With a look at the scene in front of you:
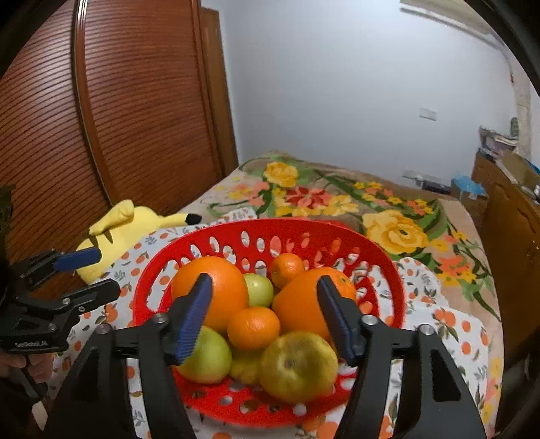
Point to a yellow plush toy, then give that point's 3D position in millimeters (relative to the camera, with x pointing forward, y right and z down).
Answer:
(135, 223), at (629, -453, -2)

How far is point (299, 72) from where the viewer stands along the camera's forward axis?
150.4cm

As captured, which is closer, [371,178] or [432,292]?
[432,292]

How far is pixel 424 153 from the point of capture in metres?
1.410

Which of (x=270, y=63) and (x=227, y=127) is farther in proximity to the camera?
(x=227, y=127)

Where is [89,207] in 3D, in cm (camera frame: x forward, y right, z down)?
(62.1, -70.9, -6.6)

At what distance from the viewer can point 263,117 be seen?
6.384ft

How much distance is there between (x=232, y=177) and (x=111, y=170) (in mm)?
685

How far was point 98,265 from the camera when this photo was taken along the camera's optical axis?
476 mm

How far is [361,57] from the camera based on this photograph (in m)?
1.178

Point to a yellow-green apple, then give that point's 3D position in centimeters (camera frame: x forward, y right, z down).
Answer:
[297,368], at (10.6, 2.1, 9.0)

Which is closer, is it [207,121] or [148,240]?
[148,240]

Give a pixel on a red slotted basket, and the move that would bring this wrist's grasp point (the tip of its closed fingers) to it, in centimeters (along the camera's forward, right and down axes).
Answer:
(270, 223), offset (14.2, 0.7, -3.7)

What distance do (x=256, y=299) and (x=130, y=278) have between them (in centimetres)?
25.4

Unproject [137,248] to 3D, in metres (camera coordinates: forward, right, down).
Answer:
(0.384, -0.273, 0.053)

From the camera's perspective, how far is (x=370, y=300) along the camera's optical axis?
0.176m

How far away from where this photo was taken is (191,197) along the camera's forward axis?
3.678 feet

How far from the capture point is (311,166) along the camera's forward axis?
1.218m

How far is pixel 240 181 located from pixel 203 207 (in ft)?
1.006

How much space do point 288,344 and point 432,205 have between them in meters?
1.158
